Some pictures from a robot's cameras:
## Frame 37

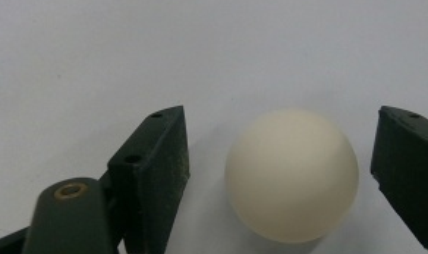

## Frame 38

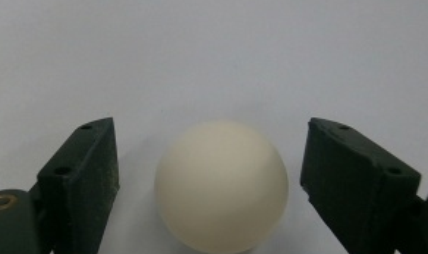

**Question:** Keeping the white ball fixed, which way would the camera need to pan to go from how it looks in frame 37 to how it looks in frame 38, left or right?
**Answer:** right

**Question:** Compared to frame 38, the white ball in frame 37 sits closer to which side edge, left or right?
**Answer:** right

